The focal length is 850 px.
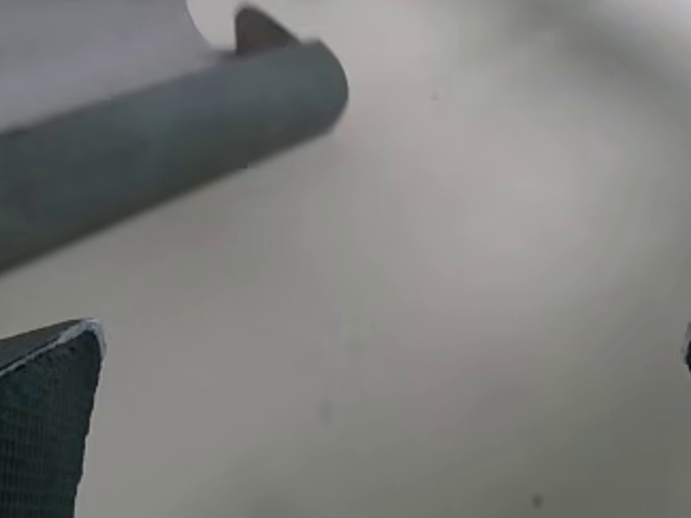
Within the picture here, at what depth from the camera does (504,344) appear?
0.777ft

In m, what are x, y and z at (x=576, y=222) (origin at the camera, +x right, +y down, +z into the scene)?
(0.077, -0.012, 0.284)

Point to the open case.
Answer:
(41,103)

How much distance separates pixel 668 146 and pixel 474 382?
158 millimetres

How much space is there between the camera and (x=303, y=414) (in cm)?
20.8

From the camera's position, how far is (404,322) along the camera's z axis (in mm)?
237

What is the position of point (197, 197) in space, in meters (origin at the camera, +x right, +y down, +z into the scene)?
(-0.046, -0.019, 0.263)

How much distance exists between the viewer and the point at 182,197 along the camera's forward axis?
0.262 meters

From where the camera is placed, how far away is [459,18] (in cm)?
38.1

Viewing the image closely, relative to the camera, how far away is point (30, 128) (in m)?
0.223

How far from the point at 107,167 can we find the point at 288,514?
0.377 ft

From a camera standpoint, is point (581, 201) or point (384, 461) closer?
point (384, 461)

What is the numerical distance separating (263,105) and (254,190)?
2.9cm

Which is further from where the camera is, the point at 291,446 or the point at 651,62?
the point at 651,62

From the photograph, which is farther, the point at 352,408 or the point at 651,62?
the point at 651,62

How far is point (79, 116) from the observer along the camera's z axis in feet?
0.759

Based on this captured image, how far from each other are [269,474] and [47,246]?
0.095m

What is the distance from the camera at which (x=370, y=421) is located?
0.209 meters
